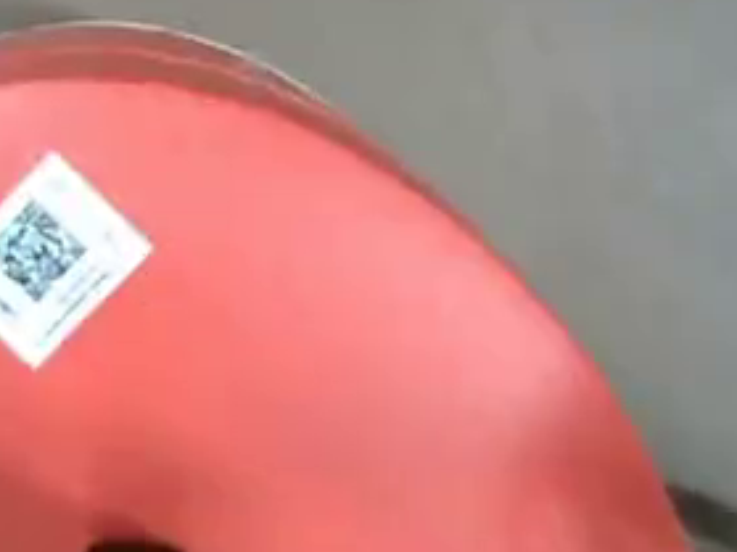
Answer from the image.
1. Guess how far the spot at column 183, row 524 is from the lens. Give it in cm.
Close to 15.2 centimetres.
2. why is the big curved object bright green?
it's not green, it's a pinkish red.
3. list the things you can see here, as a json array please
["large rounded pinkish-red object", "white sticker with a square code", "plain grey surface"]
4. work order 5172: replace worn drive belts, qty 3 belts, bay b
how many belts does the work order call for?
it calls for 3 belts.
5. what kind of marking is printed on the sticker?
it has a square, blocky code that looks like a qr code, plus some tiny print.
